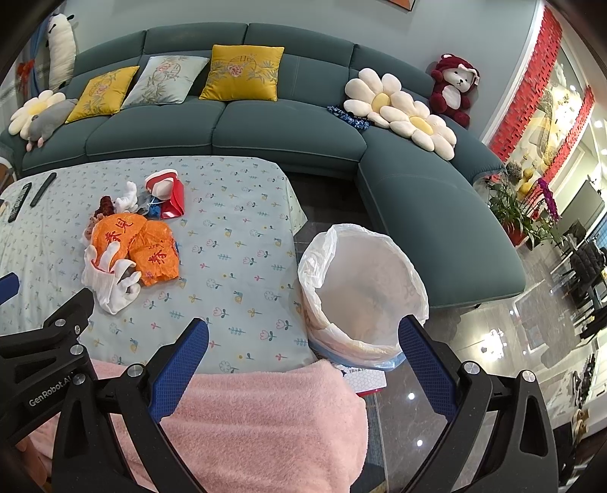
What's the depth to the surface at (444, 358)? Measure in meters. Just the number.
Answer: 0.071
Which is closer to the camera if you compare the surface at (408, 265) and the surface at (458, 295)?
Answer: surface at (408, 265)
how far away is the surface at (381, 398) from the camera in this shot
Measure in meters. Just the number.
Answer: 0.697
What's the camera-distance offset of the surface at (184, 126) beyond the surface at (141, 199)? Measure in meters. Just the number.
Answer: 0.390
